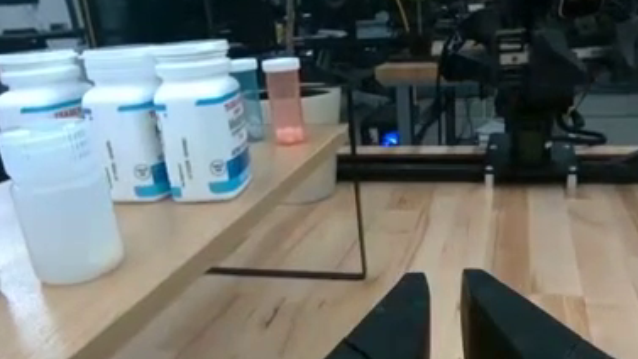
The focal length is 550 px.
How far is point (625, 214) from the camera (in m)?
0.627
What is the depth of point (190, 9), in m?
4.090
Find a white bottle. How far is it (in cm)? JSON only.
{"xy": [121, 68], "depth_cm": 28.6}
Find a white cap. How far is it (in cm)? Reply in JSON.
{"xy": [44, 149], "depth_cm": 20.3}
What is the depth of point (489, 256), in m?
0.544
